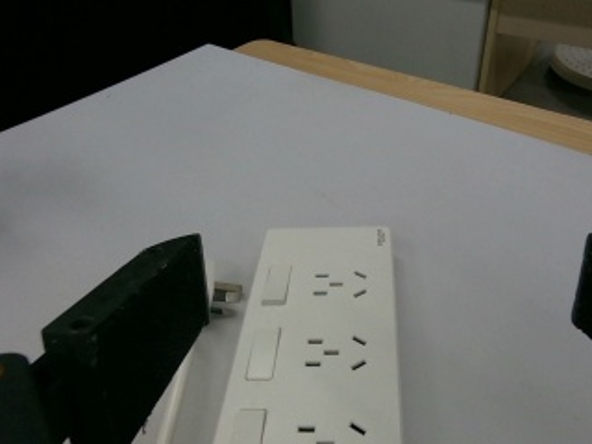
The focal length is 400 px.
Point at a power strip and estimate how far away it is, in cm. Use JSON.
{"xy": [313, 383], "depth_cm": 19.5}
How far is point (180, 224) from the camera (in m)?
0.32
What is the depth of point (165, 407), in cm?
21.3
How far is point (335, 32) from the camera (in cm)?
153.3
